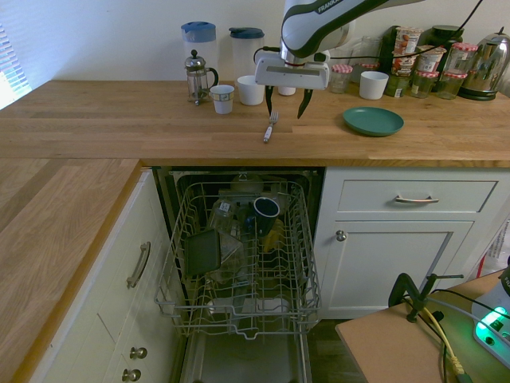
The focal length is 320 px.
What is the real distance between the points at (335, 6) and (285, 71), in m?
0.27
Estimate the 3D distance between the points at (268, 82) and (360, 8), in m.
0.34
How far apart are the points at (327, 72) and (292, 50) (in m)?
0.20
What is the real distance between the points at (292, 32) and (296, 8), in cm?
4.4
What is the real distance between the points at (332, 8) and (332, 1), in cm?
1.0
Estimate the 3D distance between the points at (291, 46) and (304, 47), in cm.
3.1
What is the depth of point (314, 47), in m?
0.65
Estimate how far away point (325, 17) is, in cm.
59.2
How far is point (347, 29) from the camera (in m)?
0.69
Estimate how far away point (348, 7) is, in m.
0.56
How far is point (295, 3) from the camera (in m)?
0.71
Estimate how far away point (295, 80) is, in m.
0.85
